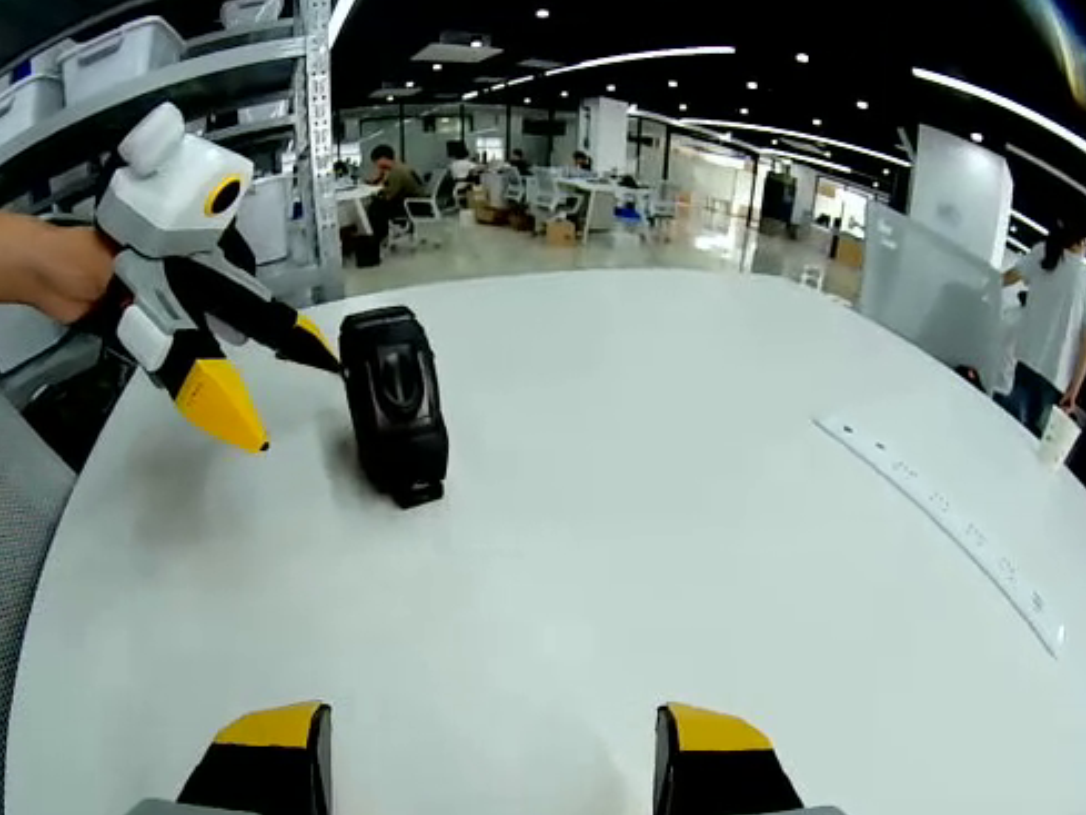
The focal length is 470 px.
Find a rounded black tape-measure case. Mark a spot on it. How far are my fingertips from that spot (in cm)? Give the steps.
Where the fingertips would meet: pixel (508, 691), depth ~ 12.5 cm
Rounded black tape-measure case: pixel (391, 387), depth ~ 22.1 cm
Ahead = object depth - fingertip depth = 22.1 - 12.5 = 9.6 cm
Right of the fingertips ~ -5.3 cm
Down from the fingertips ~ -10.5 cm
Distance = sqrt(ahead**2 + right**2 + down**2) = sqrt(9.6**2 + (-5.3)**2 + (-10.5)**2) = 15.2 cm
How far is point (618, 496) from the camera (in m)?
0.25
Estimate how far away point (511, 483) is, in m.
0.25
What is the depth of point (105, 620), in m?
0.17
